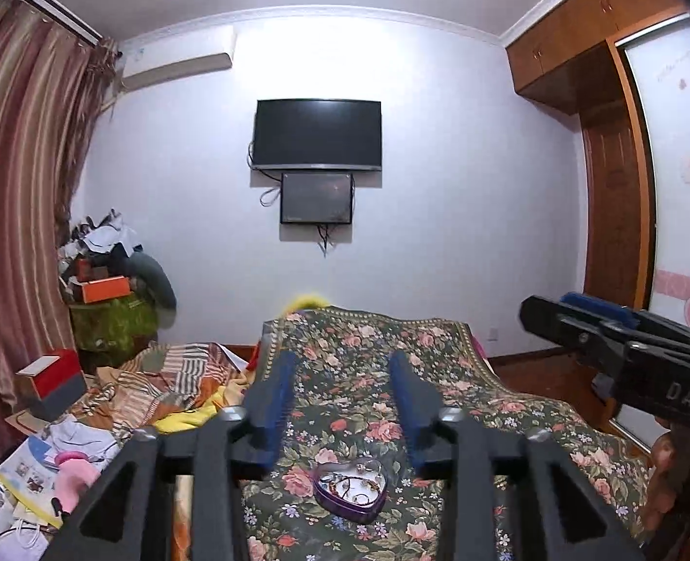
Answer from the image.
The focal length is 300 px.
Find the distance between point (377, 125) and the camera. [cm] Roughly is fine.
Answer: 155 centimetres
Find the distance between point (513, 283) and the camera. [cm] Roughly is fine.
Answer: 186 centimetres
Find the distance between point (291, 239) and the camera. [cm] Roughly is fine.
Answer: 168 centimetres
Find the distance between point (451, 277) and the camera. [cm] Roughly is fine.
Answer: 181 centimetres
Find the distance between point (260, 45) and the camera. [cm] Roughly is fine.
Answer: 145 centimetres
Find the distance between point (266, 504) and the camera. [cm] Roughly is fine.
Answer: 30 centimetres
